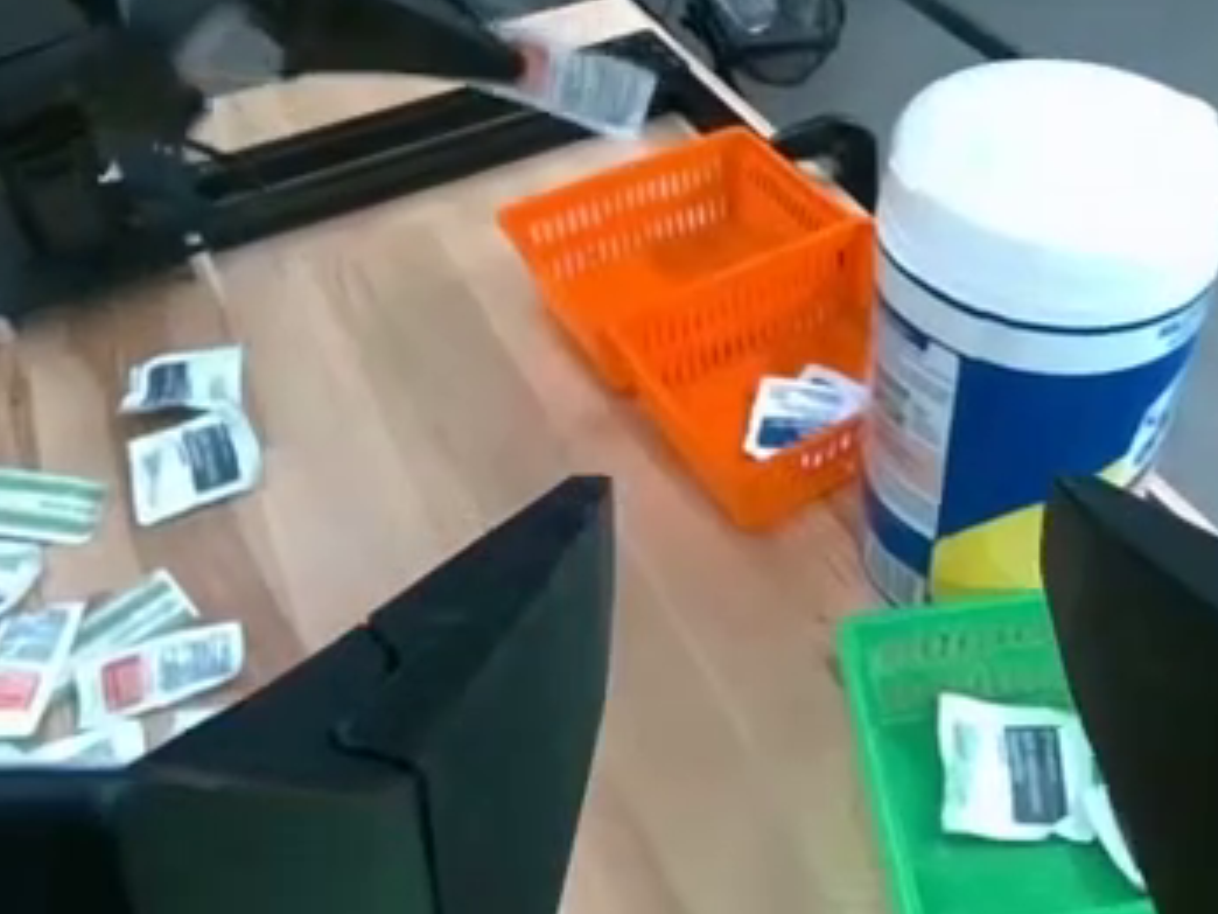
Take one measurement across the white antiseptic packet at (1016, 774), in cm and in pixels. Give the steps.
Real size: about 4.4 cm
Endpoints: (1016, 709), (1016, 838)
Apparent size = 838 - 709 = 129 px
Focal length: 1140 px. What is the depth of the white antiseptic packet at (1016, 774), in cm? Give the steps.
Distance from the camera = focal length * real size / apparent size = 1140 * 4.4 / 129 = 38.9 cm
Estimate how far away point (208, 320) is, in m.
0.61
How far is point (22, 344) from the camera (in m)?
0.60
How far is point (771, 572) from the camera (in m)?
0.48
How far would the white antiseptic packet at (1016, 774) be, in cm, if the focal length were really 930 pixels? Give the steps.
Distance from the camera = focal length * real size / apparent size = 930 * 4.4 / 129 = 31.7 cm
